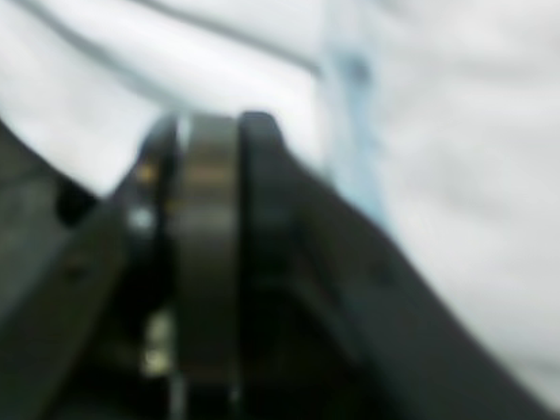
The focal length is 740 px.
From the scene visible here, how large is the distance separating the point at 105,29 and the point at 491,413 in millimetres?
310

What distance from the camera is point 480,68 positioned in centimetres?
23.0

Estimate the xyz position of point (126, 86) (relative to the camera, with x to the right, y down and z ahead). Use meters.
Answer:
(-0.071, -0.057, 0.337)

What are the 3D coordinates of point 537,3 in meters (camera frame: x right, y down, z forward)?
(0.074, -0.060, 0.222)

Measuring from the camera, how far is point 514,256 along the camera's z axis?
0.223 m

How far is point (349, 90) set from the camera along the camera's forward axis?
26.1cm

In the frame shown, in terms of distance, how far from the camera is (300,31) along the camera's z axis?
0.279m

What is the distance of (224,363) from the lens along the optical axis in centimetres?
9.6

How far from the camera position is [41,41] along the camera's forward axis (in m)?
0.377

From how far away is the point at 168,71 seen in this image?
0.316 m

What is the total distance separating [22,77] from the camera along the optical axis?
38.0cm

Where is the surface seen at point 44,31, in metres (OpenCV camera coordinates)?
(-0.123, -0.092, 0.376)

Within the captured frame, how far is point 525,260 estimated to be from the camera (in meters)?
0.221
